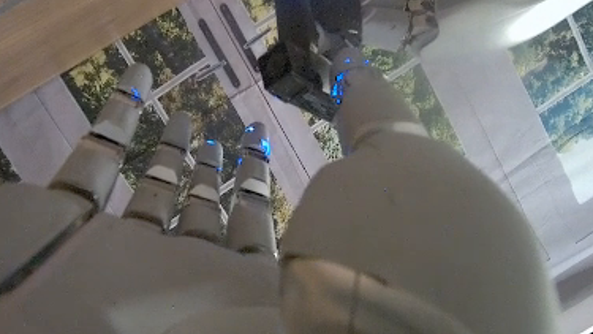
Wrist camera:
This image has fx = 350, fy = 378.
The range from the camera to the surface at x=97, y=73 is 56.5 cm.
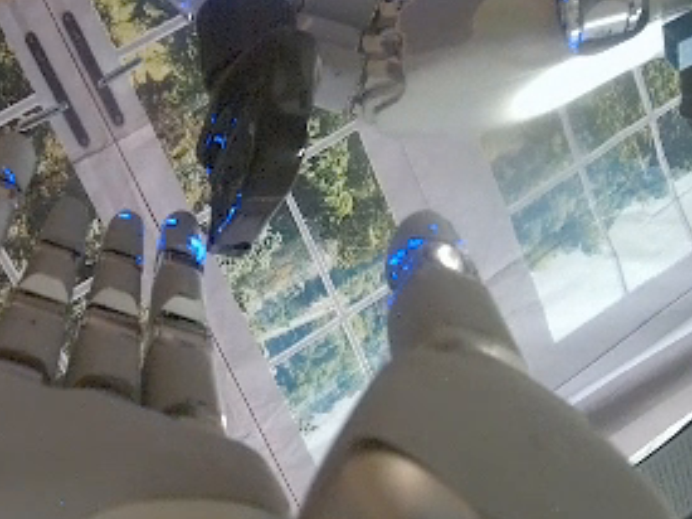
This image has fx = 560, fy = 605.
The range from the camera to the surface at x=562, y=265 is 89.0 cm.
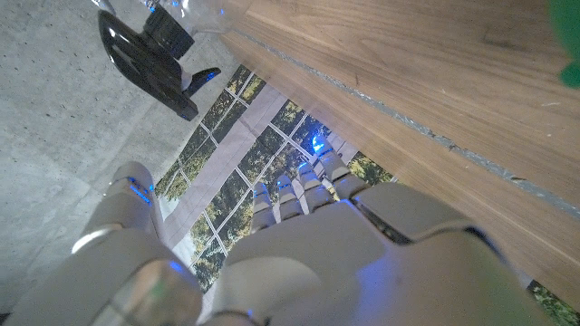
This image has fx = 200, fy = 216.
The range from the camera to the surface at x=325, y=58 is 29.9 cm.
